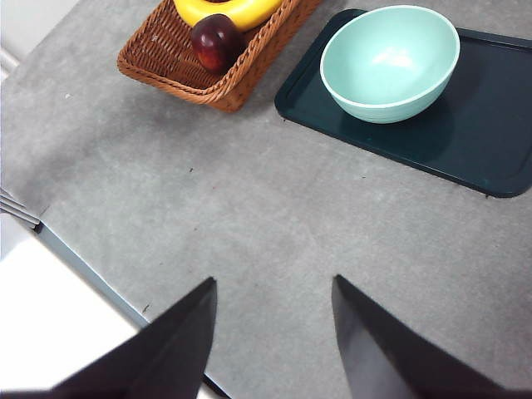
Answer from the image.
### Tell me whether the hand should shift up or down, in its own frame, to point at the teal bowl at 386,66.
Up.

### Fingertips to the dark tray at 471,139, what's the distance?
11.3 inches.

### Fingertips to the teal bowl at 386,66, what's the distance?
13.3 inches.

